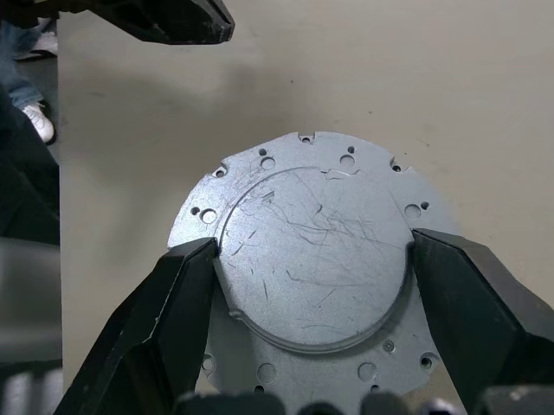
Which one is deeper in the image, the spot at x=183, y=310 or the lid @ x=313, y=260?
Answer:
lid @ x=313, y=260
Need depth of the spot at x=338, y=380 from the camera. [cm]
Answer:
8.4
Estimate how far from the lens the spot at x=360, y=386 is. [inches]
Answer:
3.3
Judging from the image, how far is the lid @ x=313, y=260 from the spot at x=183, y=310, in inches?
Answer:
1.5
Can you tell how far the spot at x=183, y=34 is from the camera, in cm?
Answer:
12.0
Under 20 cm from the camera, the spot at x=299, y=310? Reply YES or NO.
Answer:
YES
